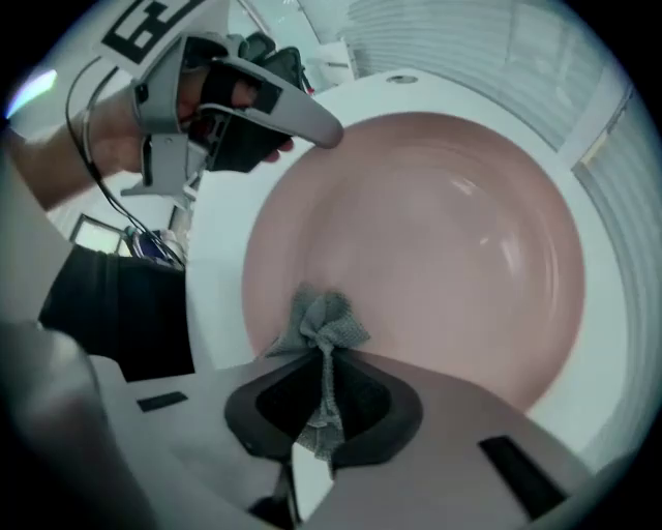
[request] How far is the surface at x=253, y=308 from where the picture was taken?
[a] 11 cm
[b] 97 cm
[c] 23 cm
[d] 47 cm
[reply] a
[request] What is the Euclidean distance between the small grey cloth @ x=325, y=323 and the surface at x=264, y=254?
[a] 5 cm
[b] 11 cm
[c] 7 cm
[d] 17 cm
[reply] c
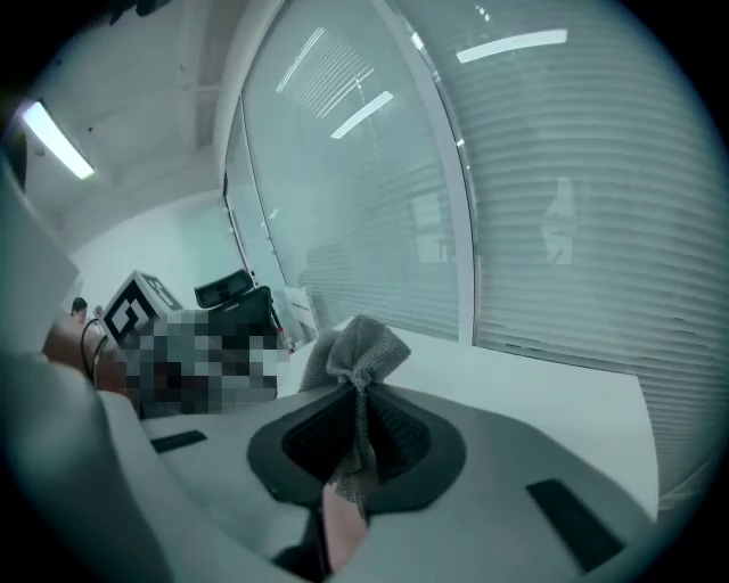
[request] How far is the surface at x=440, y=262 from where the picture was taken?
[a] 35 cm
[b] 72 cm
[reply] a
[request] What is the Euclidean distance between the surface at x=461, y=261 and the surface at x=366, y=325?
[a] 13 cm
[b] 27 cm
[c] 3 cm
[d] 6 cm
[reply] b
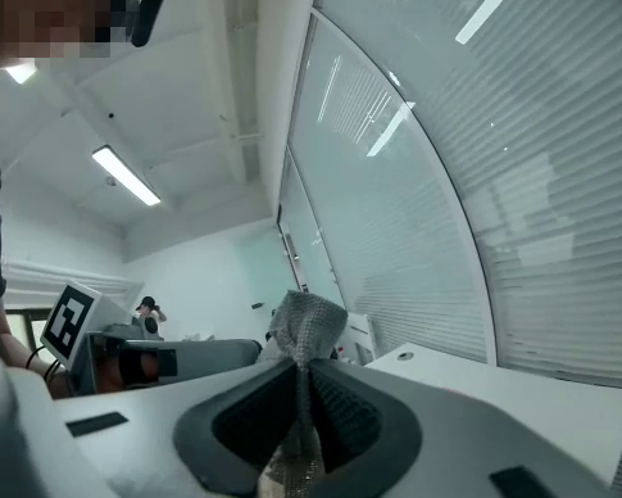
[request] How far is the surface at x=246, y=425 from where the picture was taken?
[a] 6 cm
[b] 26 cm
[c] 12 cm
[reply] a
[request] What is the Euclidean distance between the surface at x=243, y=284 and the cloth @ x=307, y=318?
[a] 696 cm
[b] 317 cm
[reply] b
